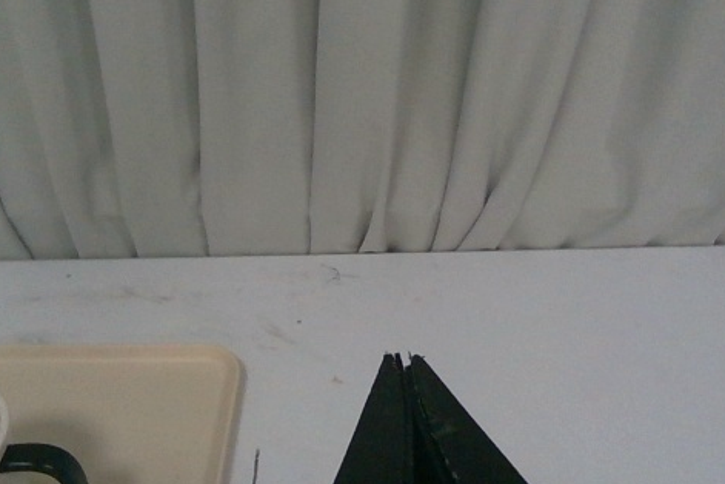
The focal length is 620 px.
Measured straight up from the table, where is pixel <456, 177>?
9.6cm

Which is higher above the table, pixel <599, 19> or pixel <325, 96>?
pixel <599, 19>

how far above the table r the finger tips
27.6cm

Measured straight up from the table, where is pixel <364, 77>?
19.8cm

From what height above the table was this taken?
34.7cm

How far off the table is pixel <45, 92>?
18.9cm

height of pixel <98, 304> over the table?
0.0cm

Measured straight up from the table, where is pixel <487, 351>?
0.0cm

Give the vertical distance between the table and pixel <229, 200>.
7.4cm

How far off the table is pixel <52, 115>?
16.8cm

